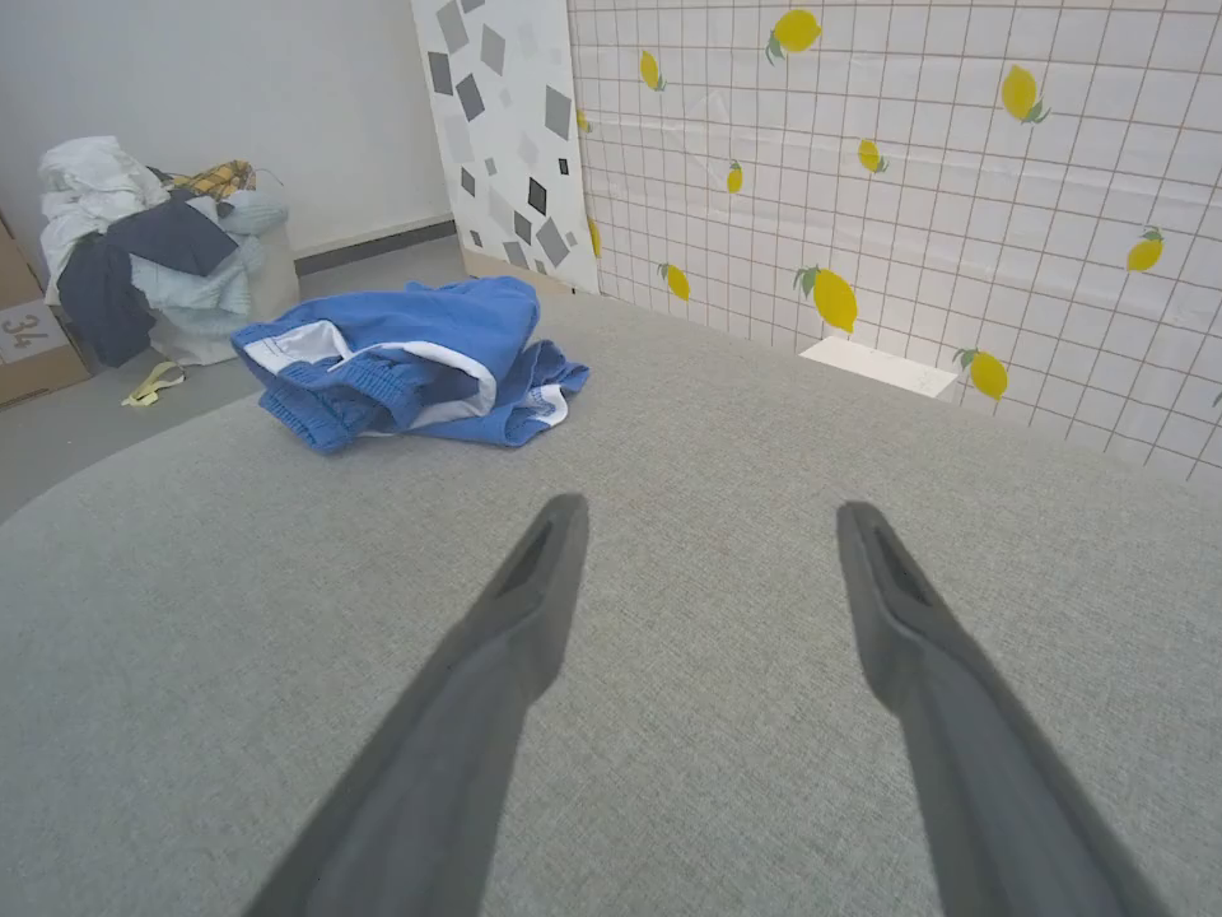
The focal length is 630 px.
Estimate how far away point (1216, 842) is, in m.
0.188
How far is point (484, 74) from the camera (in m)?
1.293
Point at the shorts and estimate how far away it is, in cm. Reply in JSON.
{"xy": [409, 361], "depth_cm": 35.9}
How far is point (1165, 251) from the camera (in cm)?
68.5
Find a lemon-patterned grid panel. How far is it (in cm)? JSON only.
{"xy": [1020, 191], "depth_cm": 75.4}
